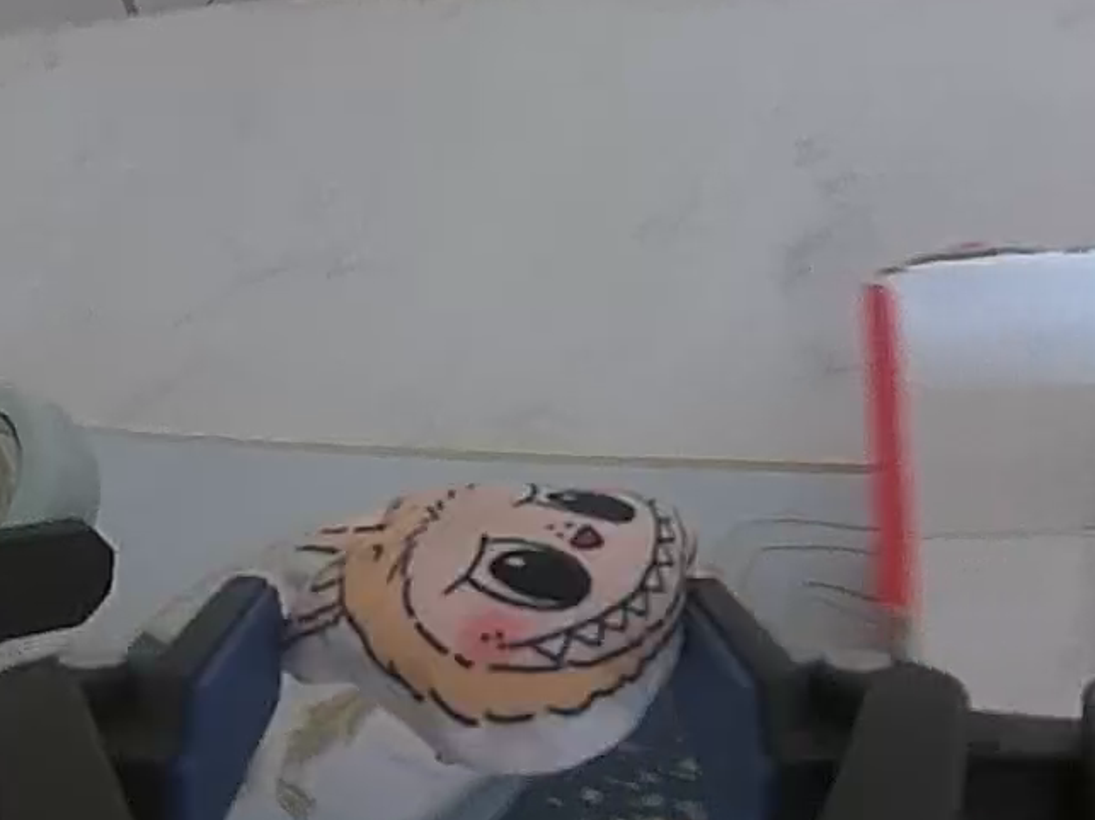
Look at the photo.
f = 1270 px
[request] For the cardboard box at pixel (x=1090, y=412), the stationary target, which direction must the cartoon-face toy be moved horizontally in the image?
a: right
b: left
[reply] a
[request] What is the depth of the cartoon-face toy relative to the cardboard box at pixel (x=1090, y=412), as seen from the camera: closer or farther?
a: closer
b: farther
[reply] a
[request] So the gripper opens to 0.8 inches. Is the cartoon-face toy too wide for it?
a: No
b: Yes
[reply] b
